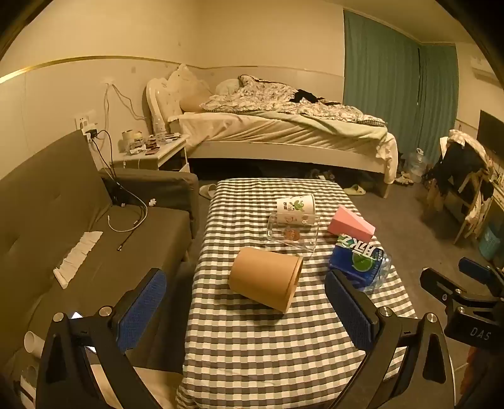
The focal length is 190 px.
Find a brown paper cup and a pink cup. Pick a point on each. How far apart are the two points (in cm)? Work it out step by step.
Brown paper cup: at (265, 278), depth ≈ 24.1 cm
Pink cup: at (350, 224), depth ≈ 35.6 cm
Offset in the image plane ≈ 20.0 cm
Depth offset = 35.6 - 24.1 = 11.5 cm
Distance = sqrt(offset in the image plane^2 + depth offset^2) = sqrt(20.0^2 + 11.5^2) = 23.1 cm
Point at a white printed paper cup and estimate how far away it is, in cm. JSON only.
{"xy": [296, 204], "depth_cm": 39.9}
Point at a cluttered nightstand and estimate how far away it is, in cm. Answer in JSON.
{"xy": [151, 148], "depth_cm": 106.4}
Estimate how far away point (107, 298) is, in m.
0.459
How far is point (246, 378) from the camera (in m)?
0.185
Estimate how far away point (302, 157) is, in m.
1.422
